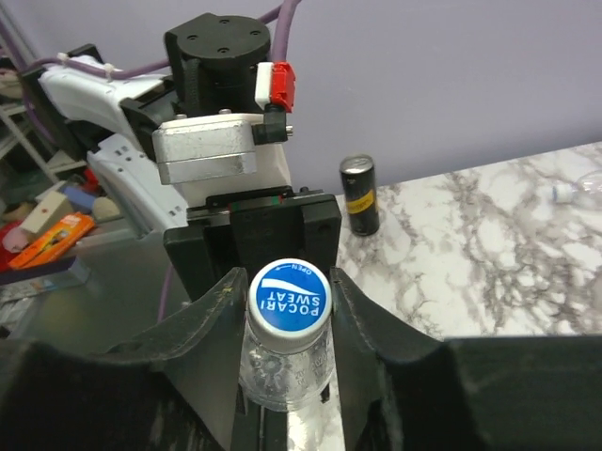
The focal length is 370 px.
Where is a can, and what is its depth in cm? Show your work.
Location: (358, 176)
Edge pixels: (345, 197), (376, 192)
Apparent size = sqrt((376 - 345)^2 + (197 - 192)^2) = 31 px
Real size ≈ 5.0 cm
Distance from the camera = focal length * real size / apparent size = 370 * 5.0 / 31 = 59.7 cm
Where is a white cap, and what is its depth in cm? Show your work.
Location: (289, 291)
Edge pixels: (290, 258), (290, 352)
Apparent size = 352 - 258 = 94 px
Real size ≈ 3.2 cm
Distance from the camera = focal length * real size / apparent size = 370 * 3.2 / 94 = 12.6 cm
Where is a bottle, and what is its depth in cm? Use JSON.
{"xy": [584, 193], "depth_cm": 59.0}
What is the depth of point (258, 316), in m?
0.122
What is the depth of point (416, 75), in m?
0.655
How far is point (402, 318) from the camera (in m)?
0.533
